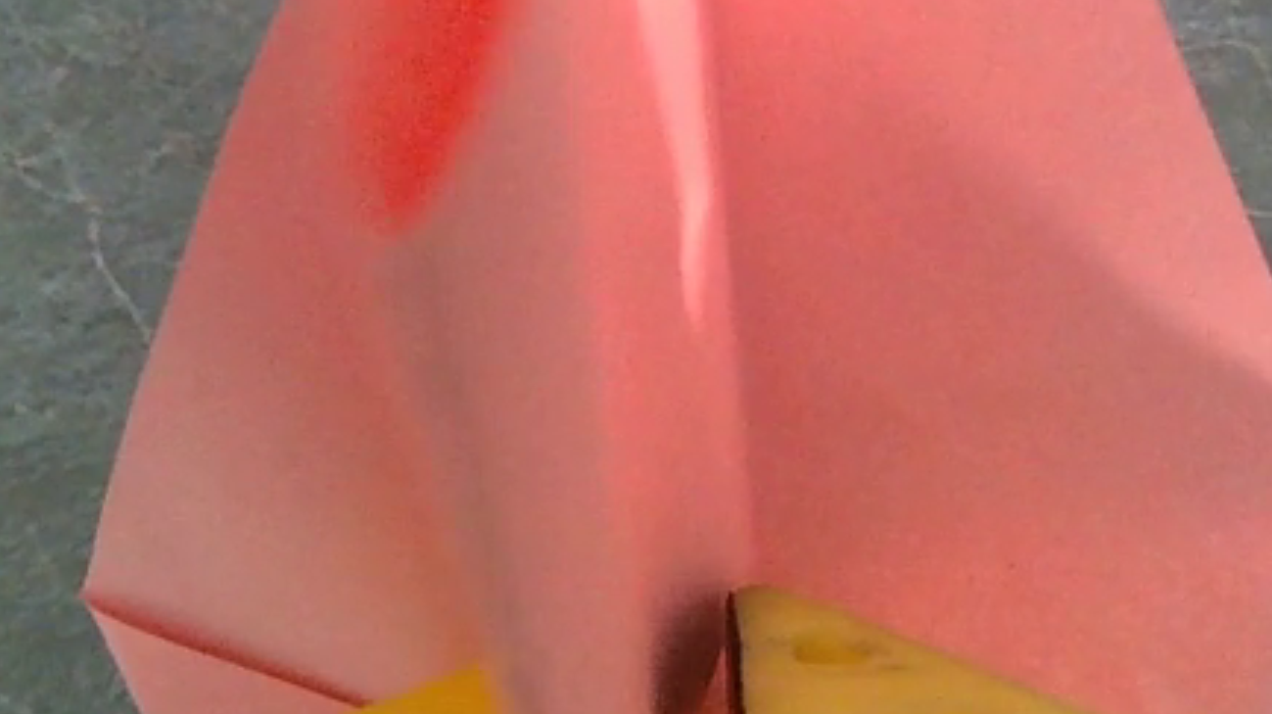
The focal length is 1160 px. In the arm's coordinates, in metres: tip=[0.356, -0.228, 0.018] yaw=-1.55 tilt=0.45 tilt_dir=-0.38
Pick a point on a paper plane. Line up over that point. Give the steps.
Paper plane: pixel (950, 195)
Where the gripper would land: (704, 629)
Error right in the picture: about 0.023 m
Error up in the picture: about 0.037 m
Picture right, in the arm's axes = (cos(yaw), sin(yaw)) = (cos(-1.55), sin(-1.55)) = (0.021, -1.000)
Picture up, in the arm's axes = (-sin(yaw), cos(yaw)) = (1.000, 0.021)
Move = error right * picture right + error up * picture up = 0.023 * (0.021, -1.000) + 0.037 * (1.000, 0.021) = (0.037, -0.022) m
Target = tip + move = (0.356, -0.228) + (0.037, -0.022) = (0.393, -0.250) m
Length of the move = sqrt(0.037^2 + (-0.022)^2) = 0.043 m
Lined up before the move (within 0.02 m)? 0.043 >= 0.02, so no
